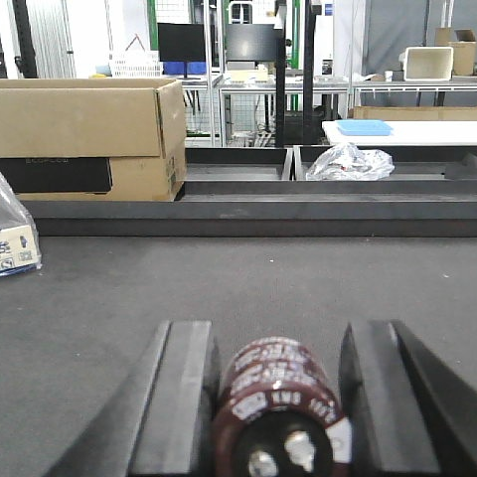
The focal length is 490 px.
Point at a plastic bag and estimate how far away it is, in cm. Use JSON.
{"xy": [344, 161], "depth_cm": 156.9}
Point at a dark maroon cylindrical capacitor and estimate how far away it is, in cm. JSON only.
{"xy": [280, 424], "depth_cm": 8.7}
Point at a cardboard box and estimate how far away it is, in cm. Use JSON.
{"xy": [48, 126], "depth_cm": 90.4}
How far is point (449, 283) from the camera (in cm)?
78.2
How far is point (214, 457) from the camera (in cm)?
8.6
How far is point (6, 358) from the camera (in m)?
0.613
